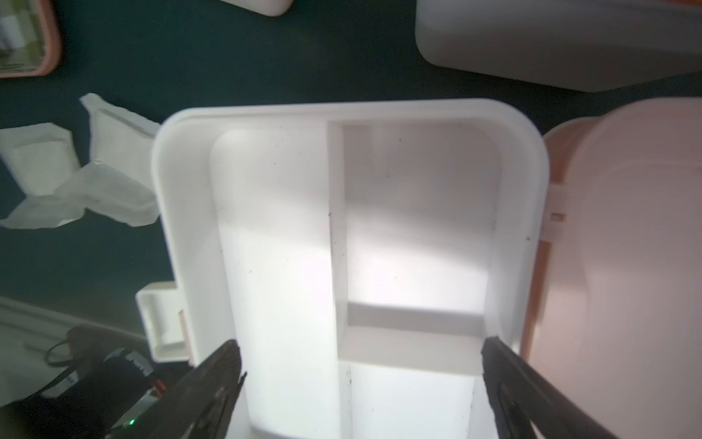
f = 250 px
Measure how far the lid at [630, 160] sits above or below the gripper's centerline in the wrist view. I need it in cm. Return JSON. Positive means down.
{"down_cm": -6.0}

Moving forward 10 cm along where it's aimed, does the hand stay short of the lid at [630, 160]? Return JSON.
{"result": false}

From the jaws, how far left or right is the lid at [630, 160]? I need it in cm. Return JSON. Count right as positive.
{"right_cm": 11.9}

